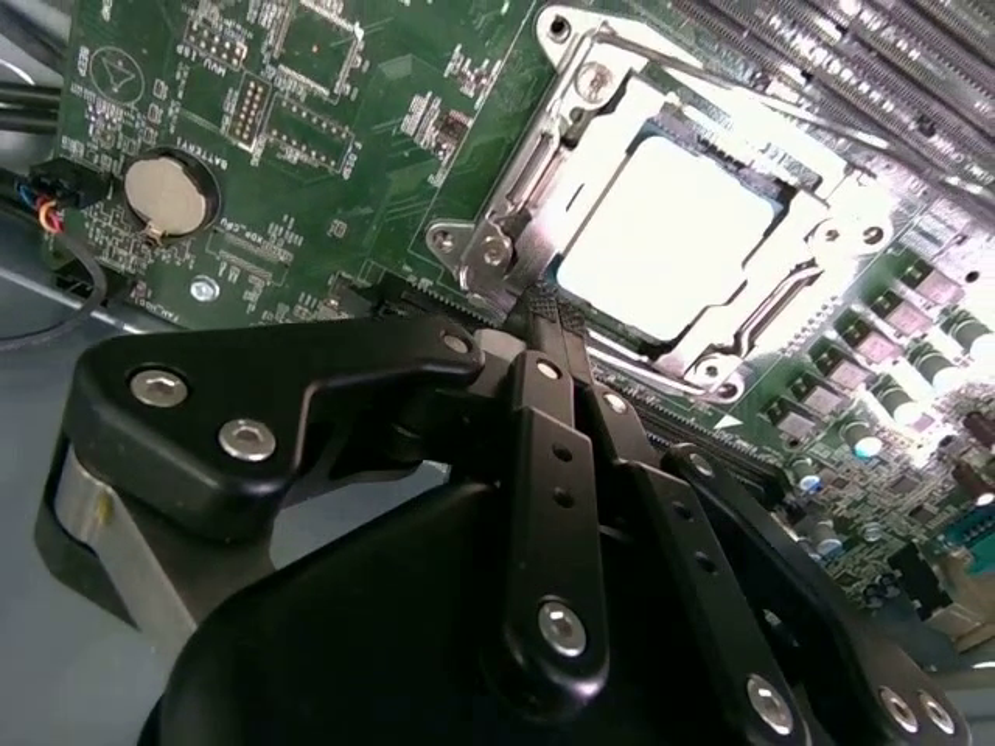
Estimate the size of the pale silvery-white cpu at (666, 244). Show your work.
Real size ≈ 4.4 cm
Edge pixels: (618, 319), (717, 167)
Size in pixels = √((717 - 618)² + (319 - 167)²) = 181 px
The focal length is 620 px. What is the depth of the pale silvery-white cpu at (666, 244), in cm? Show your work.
Depth = focal length · real size / size in pixels = 620 · 4.4 / 181 = 15.1 cm
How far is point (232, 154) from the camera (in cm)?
15.2
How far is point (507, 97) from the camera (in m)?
0.142
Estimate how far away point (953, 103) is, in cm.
13.7
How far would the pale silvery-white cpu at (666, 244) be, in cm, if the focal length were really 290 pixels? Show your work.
Depth = focal length · real size / size in pixels = 290 · 4.4 / 181 = 7.0 cm
